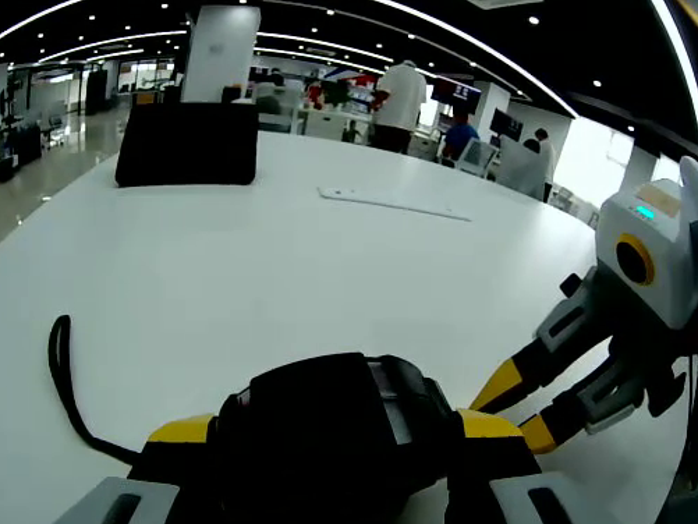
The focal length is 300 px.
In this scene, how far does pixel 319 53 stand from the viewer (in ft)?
17.16

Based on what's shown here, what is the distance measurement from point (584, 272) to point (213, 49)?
5.41 metres

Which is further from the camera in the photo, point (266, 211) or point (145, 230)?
point (266, 211)

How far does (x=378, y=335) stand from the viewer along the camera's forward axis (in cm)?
21.3

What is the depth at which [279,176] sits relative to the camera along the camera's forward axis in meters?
0.46

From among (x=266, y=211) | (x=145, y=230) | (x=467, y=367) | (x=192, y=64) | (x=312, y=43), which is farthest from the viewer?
(x=312, y=43)

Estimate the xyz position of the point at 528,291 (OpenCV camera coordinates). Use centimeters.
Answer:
(22.6, 3.6, 32.1)

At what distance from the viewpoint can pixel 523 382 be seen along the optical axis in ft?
0.50

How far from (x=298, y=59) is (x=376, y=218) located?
6.58 meters

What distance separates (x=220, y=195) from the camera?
35.4 cm

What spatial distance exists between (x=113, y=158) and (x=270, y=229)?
1.511 ft

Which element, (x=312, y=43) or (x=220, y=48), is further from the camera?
(x=312, y=43)

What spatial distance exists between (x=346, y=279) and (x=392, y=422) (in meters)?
0.19

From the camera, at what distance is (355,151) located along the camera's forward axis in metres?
0.76

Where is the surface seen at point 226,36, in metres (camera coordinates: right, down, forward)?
(-1.995, -3.721, 3.506)

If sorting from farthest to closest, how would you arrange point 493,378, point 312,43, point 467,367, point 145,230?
point 312,43, point 145,230, point 467,367, point 493,378

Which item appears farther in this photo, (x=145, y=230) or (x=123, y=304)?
(x=145, y=230)

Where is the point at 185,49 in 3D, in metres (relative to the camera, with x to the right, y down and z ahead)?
(-2.878, -3.814, 3.648)

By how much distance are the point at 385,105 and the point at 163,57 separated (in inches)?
186.00

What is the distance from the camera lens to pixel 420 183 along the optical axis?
0.61m

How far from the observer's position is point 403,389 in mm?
80

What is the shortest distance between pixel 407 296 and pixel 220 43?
17.544 feet

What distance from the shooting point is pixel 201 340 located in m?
0.17
